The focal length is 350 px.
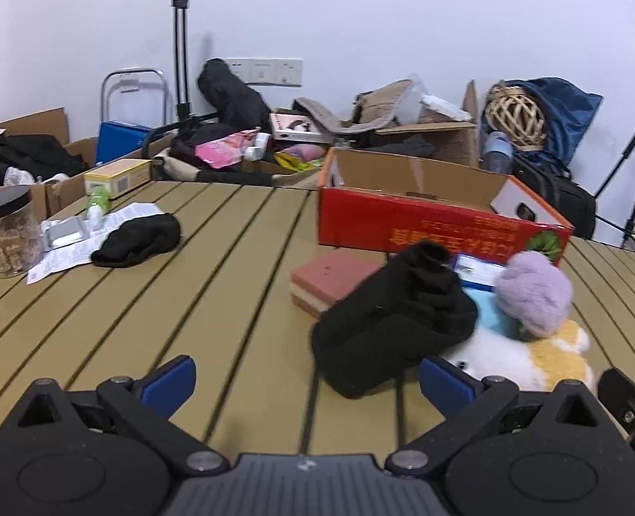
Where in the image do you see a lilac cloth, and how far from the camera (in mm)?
(534, 292), 201 mm

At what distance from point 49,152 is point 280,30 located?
83.8cm

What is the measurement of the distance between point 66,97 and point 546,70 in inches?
70.73

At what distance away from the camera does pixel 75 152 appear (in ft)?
3.443

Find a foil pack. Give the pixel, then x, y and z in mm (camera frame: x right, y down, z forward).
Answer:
(64,232), at (-349, -40, 395)

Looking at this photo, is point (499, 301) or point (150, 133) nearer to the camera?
point (499, 301)

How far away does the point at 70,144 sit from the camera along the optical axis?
1.048 meters

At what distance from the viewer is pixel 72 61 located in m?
0.983

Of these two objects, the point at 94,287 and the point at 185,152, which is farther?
the point at 185,152

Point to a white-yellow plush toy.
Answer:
[522,357]

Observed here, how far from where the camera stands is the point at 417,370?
248 mm

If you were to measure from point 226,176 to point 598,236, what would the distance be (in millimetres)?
1278

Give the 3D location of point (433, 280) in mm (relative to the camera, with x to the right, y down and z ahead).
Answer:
(75, 14, 220)

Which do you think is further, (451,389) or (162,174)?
(162,174)

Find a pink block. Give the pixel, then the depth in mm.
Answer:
(335, 279), 294 mm

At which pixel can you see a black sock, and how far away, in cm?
(391, 319), 22.6 cm

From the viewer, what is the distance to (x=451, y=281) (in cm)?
22.2

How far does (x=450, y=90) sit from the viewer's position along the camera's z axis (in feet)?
3.150

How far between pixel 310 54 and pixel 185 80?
39.5 centimetres

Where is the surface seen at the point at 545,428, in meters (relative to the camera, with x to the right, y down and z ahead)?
(0.050, 0.036, 0.058)

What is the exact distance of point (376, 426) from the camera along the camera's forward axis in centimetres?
20.5

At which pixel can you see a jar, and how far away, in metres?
[7,232], 0.289 metres

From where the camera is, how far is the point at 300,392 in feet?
0.746
